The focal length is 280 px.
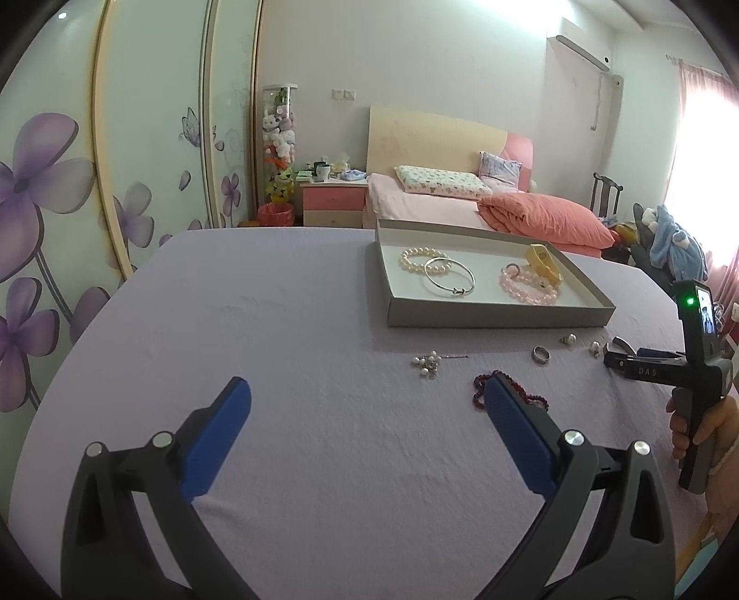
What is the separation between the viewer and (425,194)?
1760 mm

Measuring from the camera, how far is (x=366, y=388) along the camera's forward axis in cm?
21.6

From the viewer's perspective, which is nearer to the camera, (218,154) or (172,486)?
(172,486)

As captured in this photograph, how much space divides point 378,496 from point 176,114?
4.444 feet

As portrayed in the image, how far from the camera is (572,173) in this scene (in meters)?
2.17

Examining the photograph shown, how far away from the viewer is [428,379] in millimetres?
227

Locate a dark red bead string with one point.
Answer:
(480,381)

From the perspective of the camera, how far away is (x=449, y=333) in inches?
10.82

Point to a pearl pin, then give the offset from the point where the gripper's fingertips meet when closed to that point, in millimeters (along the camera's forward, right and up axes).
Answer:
(430,363), offset (107, 53, -18)

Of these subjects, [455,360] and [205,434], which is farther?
[455,360]

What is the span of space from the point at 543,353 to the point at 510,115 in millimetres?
2531

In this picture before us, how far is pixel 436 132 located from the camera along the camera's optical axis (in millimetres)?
1887

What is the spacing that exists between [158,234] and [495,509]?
1191 millimetres

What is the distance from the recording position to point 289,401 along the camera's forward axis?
19.9 cm

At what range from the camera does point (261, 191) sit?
2011 millimetres

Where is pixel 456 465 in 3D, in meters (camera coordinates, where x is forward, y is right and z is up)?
(0.166, 0.060, -0.113)

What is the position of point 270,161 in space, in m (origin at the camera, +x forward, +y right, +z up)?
(1.789, -0.713, 1.016)

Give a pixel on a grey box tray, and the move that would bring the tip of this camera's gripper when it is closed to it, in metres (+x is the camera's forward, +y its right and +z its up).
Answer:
(499, 319), offset (0.144, 0.137, 0.016)

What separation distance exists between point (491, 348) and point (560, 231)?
4.094 feet

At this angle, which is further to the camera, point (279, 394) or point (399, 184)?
point (399, 184)
